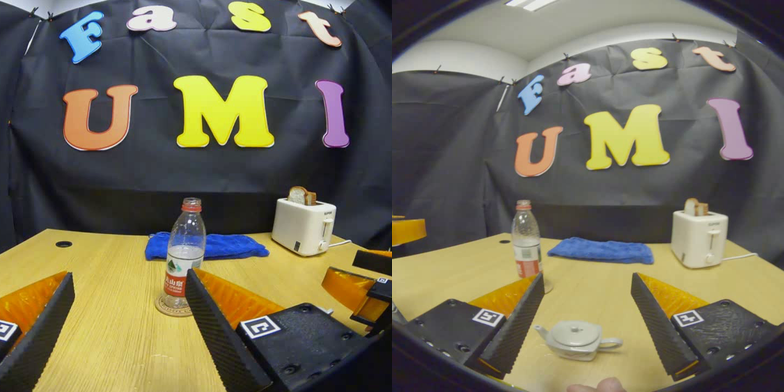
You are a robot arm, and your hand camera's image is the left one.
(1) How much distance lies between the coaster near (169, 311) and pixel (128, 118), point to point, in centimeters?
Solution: about 64.0 centimeters
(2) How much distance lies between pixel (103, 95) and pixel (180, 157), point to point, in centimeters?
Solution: about 37.0 centimeters
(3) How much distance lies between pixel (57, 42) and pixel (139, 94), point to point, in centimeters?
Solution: about 55.2 centimeters
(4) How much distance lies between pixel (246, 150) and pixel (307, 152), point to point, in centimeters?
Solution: about 25.6 centimeters
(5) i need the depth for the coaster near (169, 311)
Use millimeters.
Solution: about 313 millimeters
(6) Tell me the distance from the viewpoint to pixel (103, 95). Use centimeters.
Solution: about 65.8 centimeters
